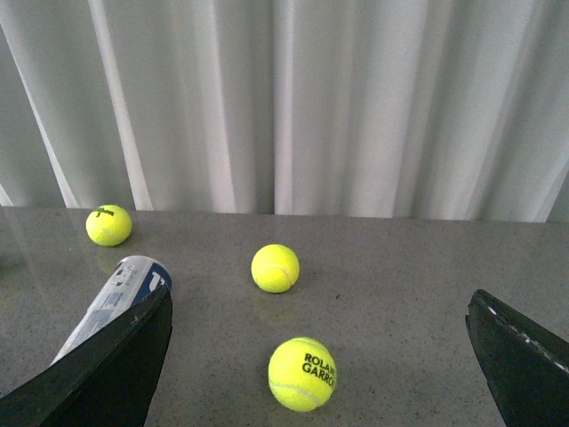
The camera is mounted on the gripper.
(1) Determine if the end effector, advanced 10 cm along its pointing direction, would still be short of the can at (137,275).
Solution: yes
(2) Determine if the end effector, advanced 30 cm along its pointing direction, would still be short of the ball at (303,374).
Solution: no
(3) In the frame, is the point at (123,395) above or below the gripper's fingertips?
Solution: In the frame, the point at (123,395) is below the gripper's fingertips.
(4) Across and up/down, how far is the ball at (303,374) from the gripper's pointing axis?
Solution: Move 0.9 cm right and 21.9 cm down.
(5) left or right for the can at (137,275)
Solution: Left, as far as I can tell.
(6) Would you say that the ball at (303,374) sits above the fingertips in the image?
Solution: No.
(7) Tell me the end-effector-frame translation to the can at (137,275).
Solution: The gripper should go 18.7 cm left, 20.4 cm down and 25.8 cm forward.
